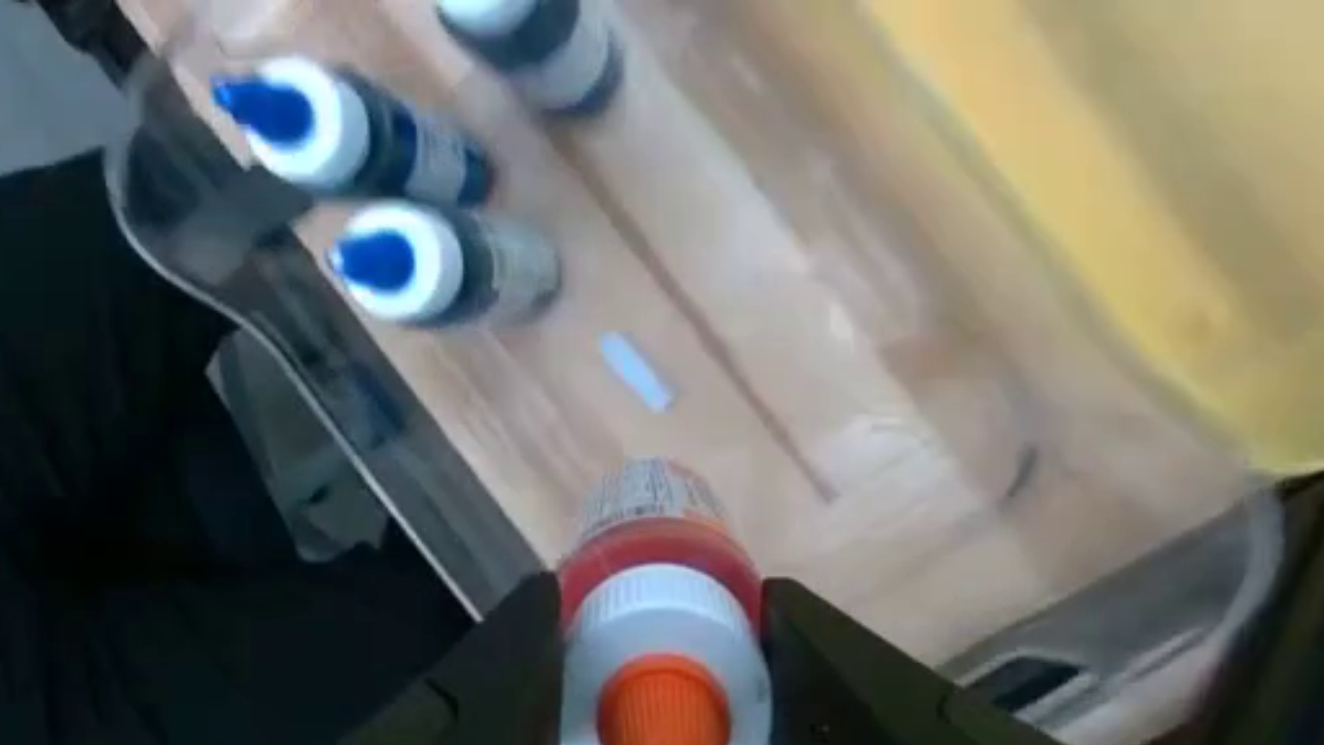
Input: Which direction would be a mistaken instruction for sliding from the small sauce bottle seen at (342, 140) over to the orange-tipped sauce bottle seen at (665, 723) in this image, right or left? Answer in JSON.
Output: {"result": "left"}
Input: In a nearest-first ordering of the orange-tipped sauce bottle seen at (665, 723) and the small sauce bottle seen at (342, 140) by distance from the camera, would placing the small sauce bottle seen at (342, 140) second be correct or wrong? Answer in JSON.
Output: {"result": "correct"}
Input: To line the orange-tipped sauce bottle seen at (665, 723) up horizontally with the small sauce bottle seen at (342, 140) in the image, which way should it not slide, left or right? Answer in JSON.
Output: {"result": "right"}
